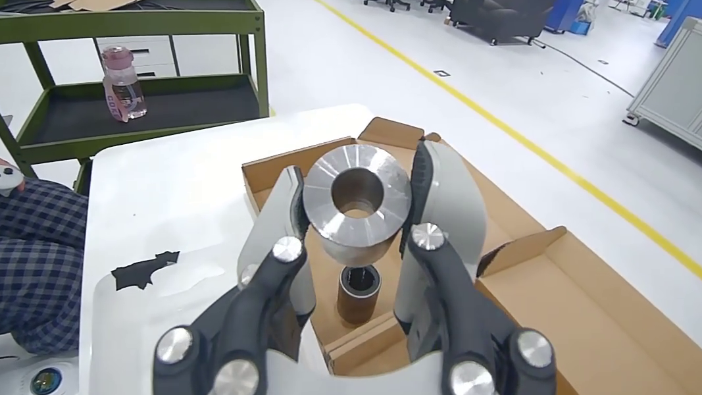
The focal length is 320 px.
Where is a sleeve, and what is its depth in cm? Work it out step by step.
Pixel: (357, 294)
Edge pixels: (338, 293), (377, 297)
Apparent size = √((377 − 338)² + (297 − 293)²) = 39 px
Real size ≈ 4.7 cm
Depth = focal length × real size ÷ apparent size = 320 × 4.7 ÷ 39 = 38.6 cm
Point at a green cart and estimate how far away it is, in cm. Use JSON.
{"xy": [186, 107], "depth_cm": 104.7}
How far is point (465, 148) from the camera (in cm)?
178.2
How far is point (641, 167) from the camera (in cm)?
187.2
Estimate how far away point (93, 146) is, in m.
0.82
